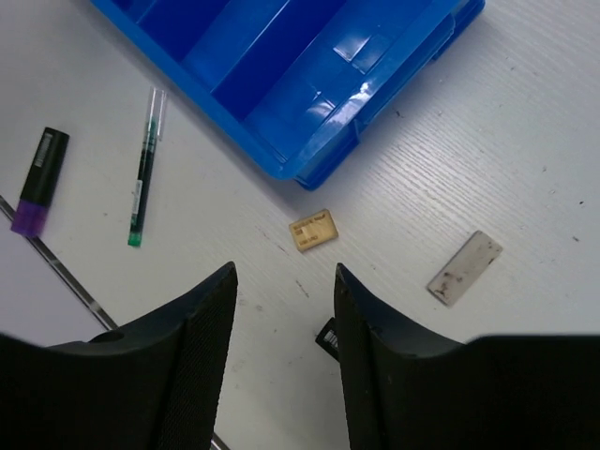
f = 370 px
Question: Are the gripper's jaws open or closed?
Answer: Open

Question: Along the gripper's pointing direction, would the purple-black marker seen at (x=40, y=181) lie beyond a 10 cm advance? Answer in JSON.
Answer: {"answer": true}

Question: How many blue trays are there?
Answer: There is one blue tray.

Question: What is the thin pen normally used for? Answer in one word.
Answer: Writing

